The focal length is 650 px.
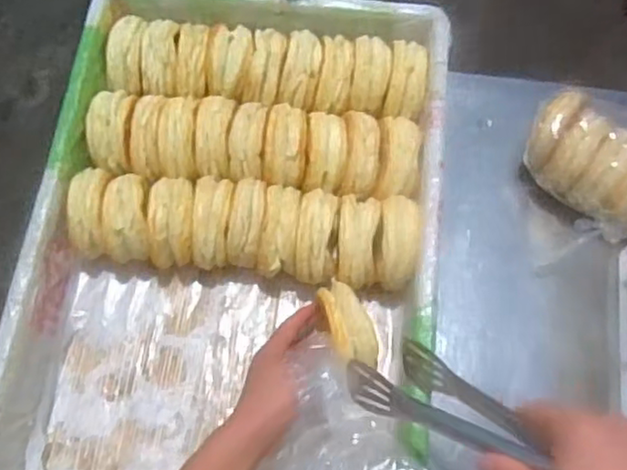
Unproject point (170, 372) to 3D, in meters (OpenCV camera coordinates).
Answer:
(-0.162, 0.155, 0.731)

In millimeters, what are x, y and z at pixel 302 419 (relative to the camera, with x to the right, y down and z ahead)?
(-11, 162, 570)

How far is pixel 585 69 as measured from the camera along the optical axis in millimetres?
2070

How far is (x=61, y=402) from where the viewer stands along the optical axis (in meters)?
0.711

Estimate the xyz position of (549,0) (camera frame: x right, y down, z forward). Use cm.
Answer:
(75.7, -75.8, 210.1)

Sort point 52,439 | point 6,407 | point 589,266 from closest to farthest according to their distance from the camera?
point 6,407
point 52,439
point 589,266

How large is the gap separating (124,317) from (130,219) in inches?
5.22

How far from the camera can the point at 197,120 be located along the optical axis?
75.3cm

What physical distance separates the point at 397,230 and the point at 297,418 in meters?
0.230

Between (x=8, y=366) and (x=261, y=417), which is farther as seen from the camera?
(x=8, y=366)

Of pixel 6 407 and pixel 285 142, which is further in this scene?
pixel 285 142

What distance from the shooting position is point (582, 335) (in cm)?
75.2

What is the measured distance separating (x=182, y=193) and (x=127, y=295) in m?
0.148

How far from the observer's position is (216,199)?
27.70 inches

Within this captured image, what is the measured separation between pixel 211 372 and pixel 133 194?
0.214 metres

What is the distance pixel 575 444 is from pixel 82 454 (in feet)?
1.690

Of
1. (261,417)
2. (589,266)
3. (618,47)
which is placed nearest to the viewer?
(261,417)

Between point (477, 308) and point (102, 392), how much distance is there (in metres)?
0.436

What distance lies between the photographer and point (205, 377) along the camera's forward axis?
0.725 metres

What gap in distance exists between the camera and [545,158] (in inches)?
29.19

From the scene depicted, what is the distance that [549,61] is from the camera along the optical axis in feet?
6.993

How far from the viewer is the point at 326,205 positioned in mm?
710

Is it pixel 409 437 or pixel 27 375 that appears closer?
pixel 409 437
